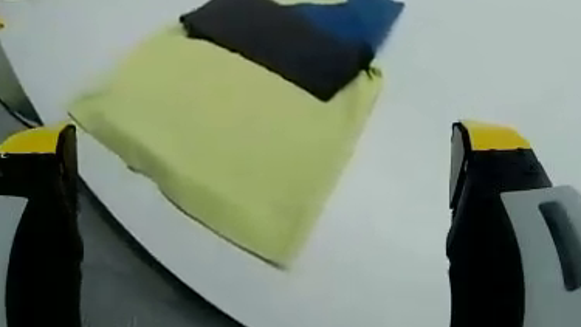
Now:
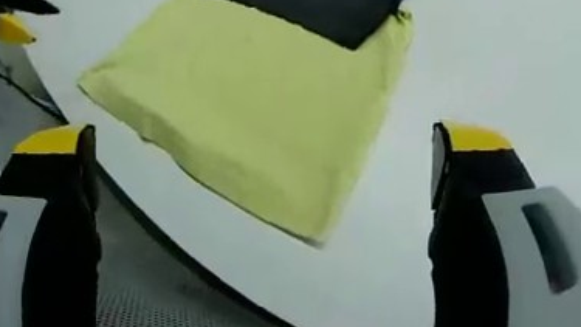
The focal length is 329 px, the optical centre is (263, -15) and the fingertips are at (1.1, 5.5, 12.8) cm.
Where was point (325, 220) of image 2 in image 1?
[292, 249]
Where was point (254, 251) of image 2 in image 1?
[229, 271]
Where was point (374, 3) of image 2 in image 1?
[348, 58]
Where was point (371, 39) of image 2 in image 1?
[342, 92]
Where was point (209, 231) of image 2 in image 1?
[189, 252]
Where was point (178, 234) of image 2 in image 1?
[157, 251]
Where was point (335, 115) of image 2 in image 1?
[305, 159]
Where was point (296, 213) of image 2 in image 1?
[267, 241]
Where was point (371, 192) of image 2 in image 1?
[336, 226]
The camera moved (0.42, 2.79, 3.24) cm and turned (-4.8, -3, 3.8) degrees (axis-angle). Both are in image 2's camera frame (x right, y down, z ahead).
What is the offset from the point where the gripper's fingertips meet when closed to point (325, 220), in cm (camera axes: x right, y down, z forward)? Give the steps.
Match in image 1: (292, 249)
Lens distortion: too large to triangulate
Estimated depth ≈ 18.2 cm
Right of the camera ≈ 4.3 cm
Down from the camera ≈ 16.3 cm
From the fingertips = (right, down, depth) - fingertips = (4.3, 16.3, 18.2) - (1.1, 5.5, 12.8) = (3.2, 10.8, 5.4) cm
Between the fingers? no
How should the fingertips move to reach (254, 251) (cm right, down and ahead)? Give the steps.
Match in image 1: (229, 271)
Lens distortion: too large to triangulate
Estimated depth ≈ 17.4 cm
Right of the camera ≈ -0.6 cm
Down from the camera ≈ 18.6 cm
From the fingertips = (right, down, depth) - fingertips = (-0.6, 18.6, 17.4) - (1.1, 5.5, 12.8) = (-1.7, 13.1, 4.6) cm
Between the fingers? no
